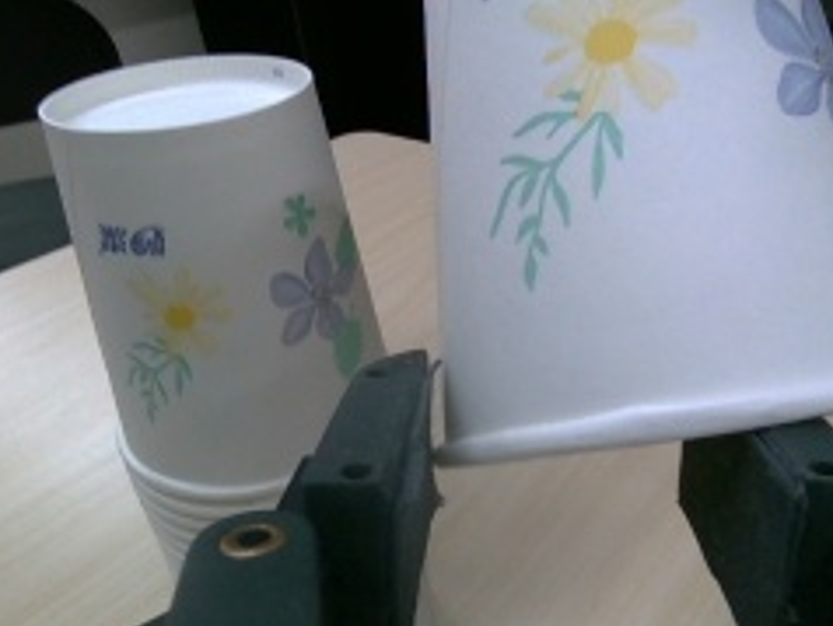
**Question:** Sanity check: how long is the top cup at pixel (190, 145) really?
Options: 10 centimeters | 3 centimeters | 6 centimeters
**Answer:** 10 centimeters

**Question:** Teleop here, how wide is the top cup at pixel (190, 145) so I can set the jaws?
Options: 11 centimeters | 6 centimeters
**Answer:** 6 centimeters

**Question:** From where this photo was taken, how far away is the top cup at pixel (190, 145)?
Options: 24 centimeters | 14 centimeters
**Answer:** 14 centimeters

